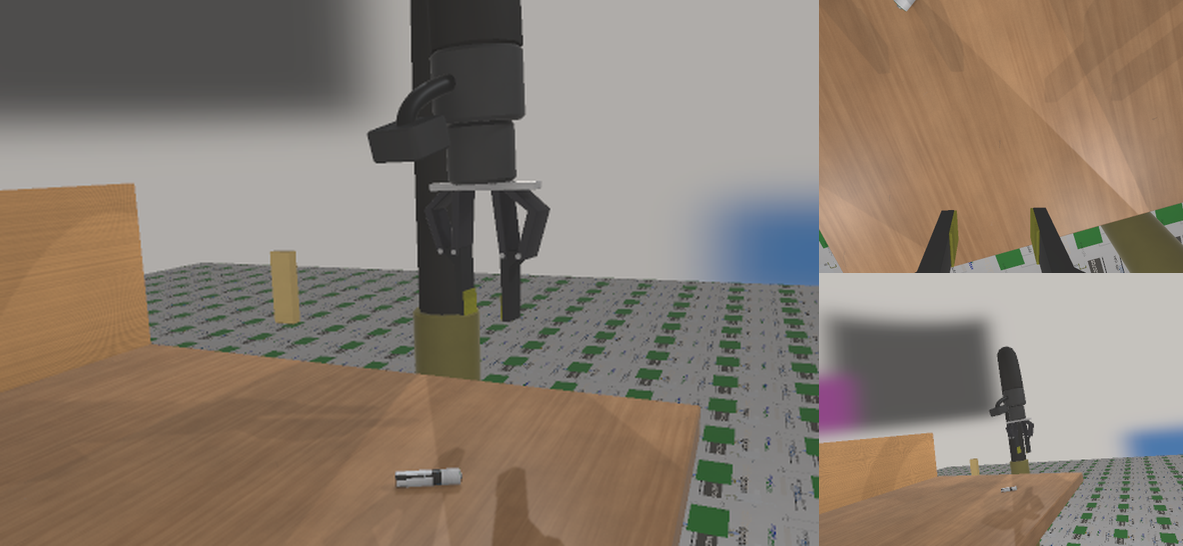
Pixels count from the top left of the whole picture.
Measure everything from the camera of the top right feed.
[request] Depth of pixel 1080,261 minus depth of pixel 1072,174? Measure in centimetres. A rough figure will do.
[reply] 79
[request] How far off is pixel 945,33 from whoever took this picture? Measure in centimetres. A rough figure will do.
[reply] 21
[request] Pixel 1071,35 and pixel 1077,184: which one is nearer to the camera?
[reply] pixel 1071,35
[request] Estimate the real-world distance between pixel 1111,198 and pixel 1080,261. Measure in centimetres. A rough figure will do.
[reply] 89
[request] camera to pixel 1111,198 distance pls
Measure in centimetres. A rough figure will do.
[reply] 25
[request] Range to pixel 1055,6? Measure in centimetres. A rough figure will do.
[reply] 20
